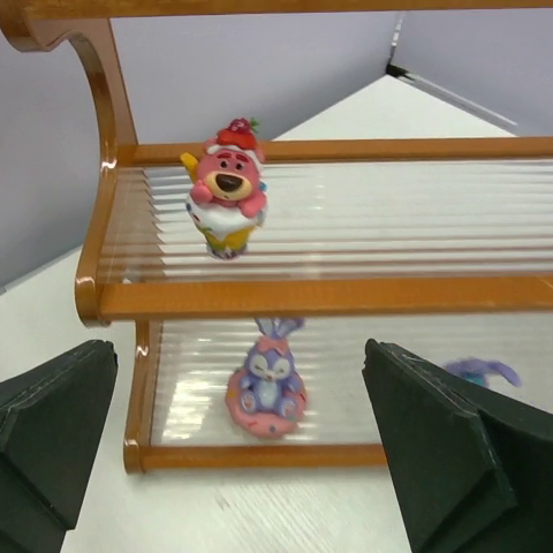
If a radar at the camera scanned the scene, which of the strawberry cake toy near (227, 201) or the purple bunny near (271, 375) would give the longer echo delay? The purple bunny
Would `dist(the purple bunny) < dist(the pink toy near (229, 166))` evaluate to true, with dist measured from the camera? No
Scanning the photo bottom row first and moving up, which gets encountered later, the purple bunny or the pink toy near (229, 166)? The pink toy
Which has less clearance from the photo's bottom edge, the strawberry cake toy near (227, 201) or the purple bunny? The purple bunny
